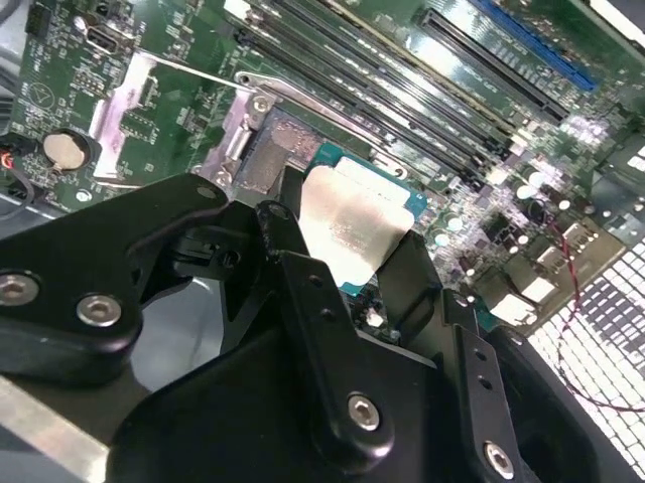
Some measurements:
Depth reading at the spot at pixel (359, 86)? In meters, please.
0.197m
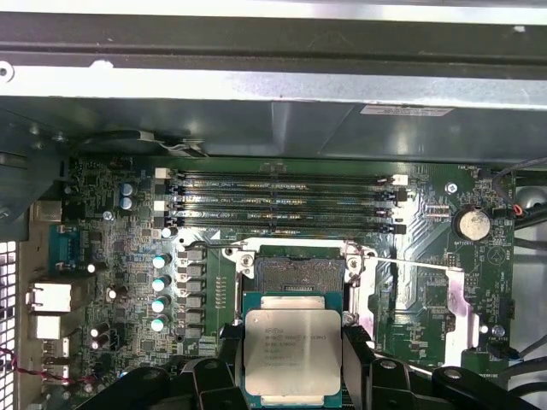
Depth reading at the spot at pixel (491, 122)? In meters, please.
0.130m
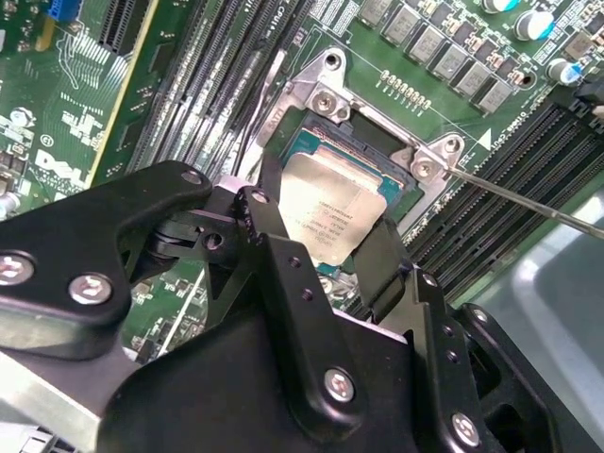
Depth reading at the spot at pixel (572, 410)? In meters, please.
0.124m
